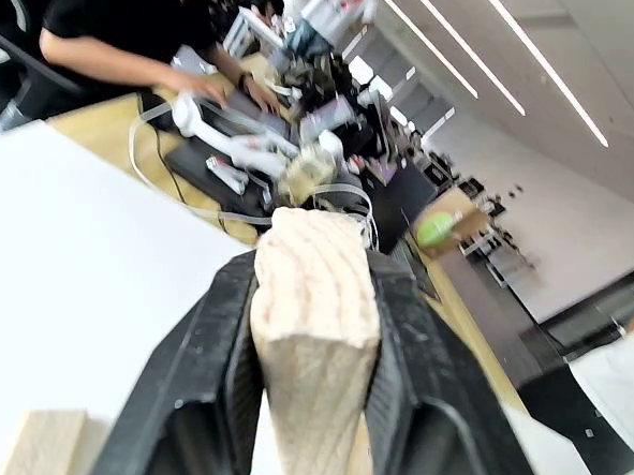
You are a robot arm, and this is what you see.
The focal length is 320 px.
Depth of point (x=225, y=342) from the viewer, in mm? That's 55 millimetres.
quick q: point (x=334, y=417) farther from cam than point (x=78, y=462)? No.
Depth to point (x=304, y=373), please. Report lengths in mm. Its depth is about 63 millimetres.
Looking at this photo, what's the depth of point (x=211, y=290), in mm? Point (x=211, y=290) sits about 66 millimetres away.
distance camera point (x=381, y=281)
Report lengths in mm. Looks like 69 millimetres.
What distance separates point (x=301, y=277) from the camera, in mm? Roughly 67 millimetres from the viewpoint.
